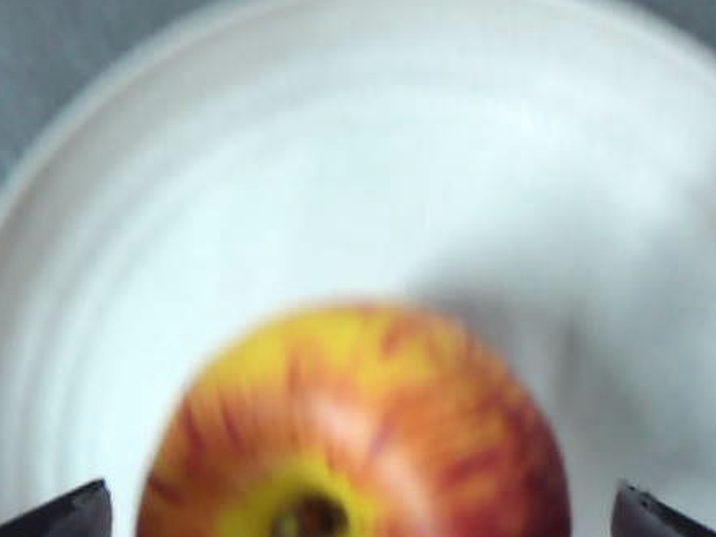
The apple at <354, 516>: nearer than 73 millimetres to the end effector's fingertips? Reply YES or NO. YES.
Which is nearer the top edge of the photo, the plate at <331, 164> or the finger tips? The plate at <331, 164>.
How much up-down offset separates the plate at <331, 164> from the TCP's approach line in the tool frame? 53 millimetres up.
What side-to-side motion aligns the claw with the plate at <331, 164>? 10 millimetres left.
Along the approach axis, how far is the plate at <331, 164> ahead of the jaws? Approx. 54 millimetres.
